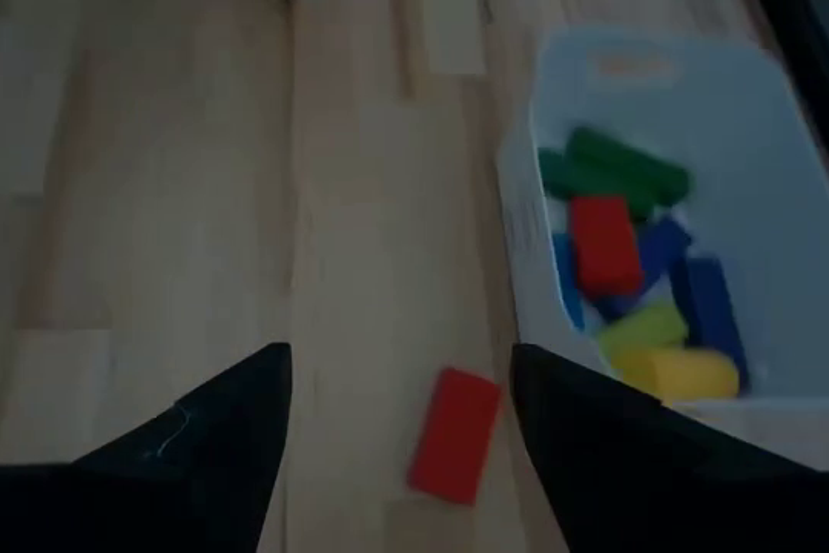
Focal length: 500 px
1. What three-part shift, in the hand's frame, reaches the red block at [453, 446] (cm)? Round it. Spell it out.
right: four centimetres, down: ten centimetres and forward: ten centimetres
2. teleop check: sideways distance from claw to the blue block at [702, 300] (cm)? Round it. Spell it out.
right: eighteen centimetres
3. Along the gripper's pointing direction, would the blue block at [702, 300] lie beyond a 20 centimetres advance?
no
